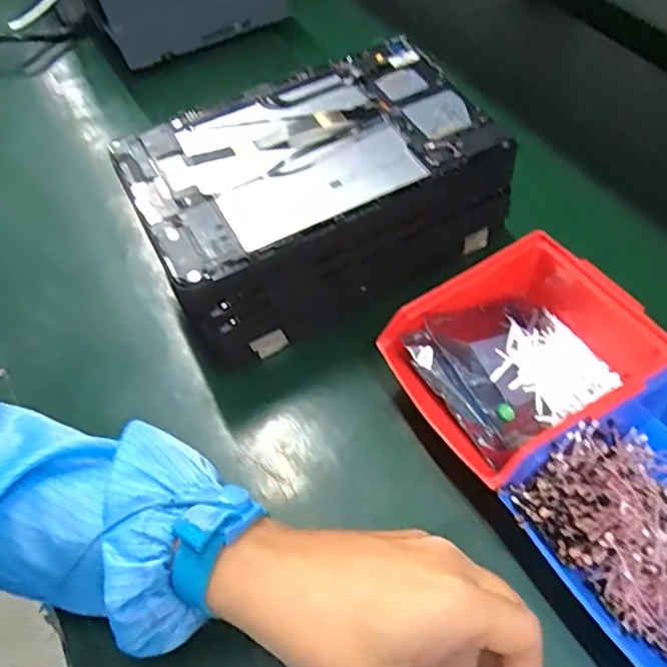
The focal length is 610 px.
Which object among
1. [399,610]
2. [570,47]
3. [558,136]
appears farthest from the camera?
[558,136]

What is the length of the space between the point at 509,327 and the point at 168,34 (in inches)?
18.62

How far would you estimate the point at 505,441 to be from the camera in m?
0.347

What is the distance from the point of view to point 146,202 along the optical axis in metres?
0.386

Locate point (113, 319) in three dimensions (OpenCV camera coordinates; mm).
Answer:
(-168, -10, 464)

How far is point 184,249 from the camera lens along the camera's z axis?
14.33 inches

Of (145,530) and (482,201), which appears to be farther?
(482,201)

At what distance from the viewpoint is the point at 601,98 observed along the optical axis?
61.56 inches

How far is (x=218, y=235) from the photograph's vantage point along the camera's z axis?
367 millimetres

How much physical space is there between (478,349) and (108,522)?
23.5 cm

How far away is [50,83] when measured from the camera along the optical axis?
0.655 m

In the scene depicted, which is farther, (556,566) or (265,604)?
(556,566)

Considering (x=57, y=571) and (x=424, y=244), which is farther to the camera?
(x=424, y=244)

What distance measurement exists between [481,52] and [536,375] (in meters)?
1.347

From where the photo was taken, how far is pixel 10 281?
19.44 inches

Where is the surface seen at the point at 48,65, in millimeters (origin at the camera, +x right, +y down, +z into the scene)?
(-318, -299, 676)

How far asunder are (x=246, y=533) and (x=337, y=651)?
0.063 metres

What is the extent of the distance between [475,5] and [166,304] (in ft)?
4.297

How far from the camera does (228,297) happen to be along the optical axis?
37.3 centimetres

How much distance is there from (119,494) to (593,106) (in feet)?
5.432

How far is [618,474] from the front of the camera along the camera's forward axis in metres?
0.321

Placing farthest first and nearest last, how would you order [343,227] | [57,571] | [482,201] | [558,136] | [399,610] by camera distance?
[558,136] > [482,201] > [343,227] > [57,571] > [399,610]

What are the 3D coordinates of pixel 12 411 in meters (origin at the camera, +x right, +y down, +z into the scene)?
(-0.183, 0.044, 0.346)
